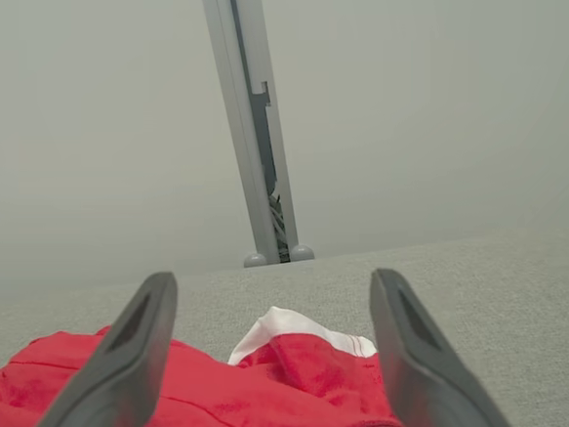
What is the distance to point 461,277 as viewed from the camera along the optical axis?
384mm

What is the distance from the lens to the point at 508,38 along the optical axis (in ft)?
2.01

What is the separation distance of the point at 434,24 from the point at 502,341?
0.45m

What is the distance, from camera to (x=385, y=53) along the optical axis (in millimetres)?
626

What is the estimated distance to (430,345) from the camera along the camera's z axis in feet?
0.28

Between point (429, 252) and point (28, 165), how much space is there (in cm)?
56.6

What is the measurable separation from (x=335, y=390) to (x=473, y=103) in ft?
1.67

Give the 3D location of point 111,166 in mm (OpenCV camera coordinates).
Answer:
(-249, -67, 681)

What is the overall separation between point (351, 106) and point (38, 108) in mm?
433

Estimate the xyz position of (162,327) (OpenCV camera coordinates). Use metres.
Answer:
(-0.023, 0.022, 0.091)

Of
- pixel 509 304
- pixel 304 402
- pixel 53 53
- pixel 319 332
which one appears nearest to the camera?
pixel 304 402

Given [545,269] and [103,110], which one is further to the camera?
[103,110]

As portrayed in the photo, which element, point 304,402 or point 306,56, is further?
point 306,56

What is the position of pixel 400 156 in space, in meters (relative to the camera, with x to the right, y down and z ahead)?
(0.162, -0.079, 0.678)

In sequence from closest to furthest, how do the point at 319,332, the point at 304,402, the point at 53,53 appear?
the point at 304,402 < the point at 319,332 < the point at 53,53

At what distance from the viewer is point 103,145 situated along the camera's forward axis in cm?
67.0

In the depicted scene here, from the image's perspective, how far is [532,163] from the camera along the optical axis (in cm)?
67.4

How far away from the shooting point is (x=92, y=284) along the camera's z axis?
75.1 centimetres

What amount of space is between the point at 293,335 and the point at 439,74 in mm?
487

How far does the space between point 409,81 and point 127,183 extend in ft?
1.37

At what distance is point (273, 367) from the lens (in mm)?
276

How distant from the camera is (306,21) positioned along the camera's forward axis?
61.5 cm

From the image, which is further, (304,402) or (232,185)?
(232,185)
